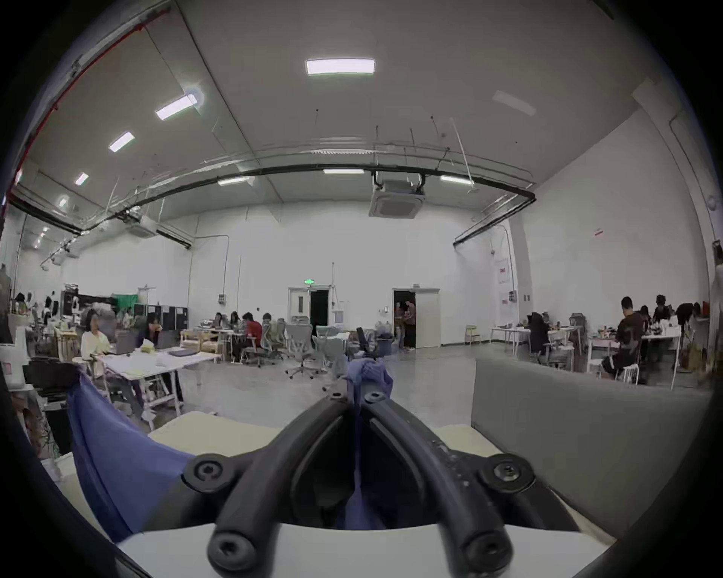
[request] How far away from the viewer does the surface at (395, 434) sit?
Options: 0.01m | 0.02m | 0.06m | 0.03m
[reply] 0.06m
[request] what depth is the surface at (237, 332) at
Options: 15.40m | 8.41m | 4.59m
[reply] 4.59m
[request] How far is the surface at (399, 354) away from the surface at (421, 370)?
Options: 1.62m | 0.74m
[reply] 1.62m
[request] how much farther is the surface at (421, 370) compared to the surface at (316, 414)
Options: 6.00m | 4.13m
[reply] 4.13m
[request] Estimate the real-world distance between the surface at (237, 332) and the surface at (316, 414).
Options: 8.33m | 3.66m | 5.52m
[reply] 5.52m
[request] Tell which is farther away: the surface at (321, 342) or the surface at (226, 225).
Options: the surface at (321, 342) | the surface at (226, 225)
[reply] the surface at (226, 225)
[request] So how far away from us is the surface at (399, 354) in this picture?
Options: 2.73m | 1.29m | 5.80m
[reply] 5.80m
